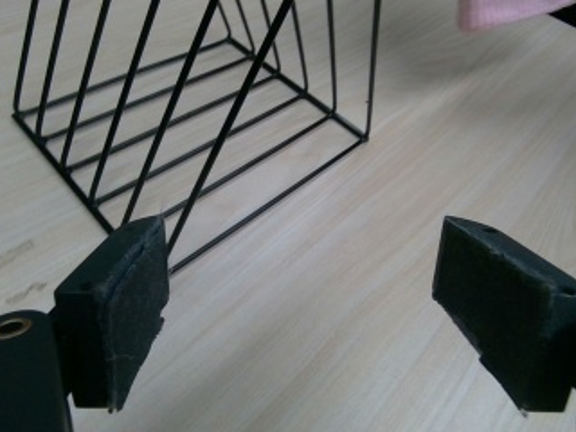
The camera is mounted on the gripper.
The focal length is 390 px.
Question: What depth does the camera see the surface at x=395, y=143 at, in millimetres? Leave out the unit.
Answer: 311

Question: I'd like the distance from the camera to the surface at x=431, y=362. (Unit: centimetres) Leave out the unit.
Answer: 21.0

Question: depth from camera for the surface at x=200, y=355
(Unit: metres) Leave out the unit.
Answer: 0.188

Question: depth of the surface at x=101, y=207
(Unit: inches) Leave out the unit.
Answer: 8.8

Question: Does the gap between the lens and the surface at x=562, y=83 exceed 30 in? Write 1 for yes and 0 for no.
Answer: 0

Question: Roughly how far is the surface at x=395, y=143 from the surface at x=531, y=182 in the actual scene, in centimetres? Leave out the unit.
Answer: 11.1

